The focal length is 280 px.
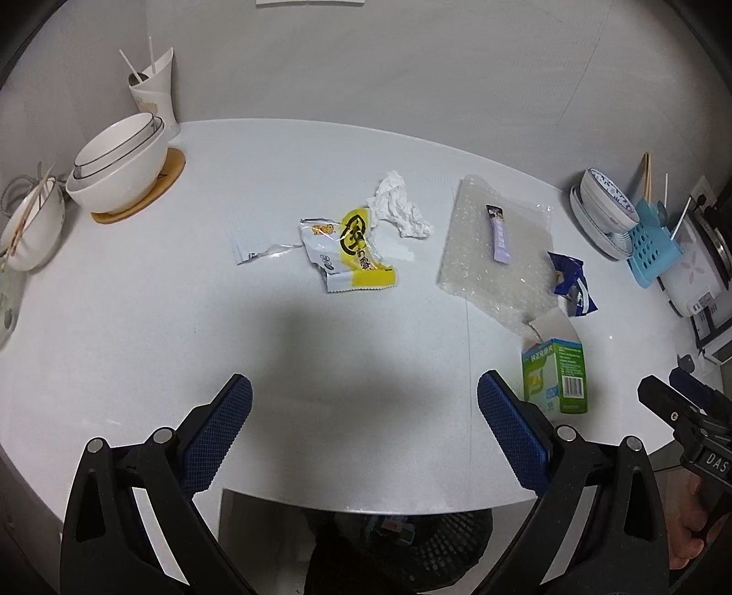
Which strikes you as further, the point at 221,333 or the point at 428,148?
the point at 428,148

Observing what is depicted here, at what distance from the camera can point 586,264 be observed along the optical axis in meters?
0.37

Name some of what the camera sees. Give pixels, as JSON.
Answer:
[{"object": "dark bin", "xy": [405, 549]}]

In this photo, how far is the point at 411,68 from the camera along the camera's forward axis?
1.099 feet

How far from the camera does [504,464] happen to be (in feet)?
0.68

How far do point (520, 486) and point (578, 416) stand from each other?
11.7 centimetres

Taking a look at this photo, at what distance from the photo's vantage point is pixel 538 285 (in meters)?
0.32

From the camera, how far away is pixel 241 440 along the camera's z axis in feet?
0.64

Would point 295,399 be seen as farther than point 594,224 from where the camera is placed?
No

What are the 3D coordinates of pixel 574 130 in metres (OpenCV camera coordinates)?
(0.405, -0.327, 0.348)

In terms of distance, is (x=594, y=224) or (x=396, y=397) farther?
(x=594, y=224)

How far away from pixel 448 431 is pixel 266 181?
0.36 metres

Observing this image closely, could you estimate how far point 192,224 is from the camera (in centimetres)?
29.0

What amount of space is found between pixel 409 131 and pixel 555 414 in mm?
488

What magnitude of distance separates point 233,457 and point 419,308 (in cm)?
22.0

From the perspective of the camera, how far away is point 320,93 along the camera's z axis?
0.39m

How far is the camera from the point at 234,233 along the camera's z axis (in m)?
0.29

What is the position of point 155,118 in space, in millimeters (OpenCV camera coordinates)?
(-296, -260, 254)
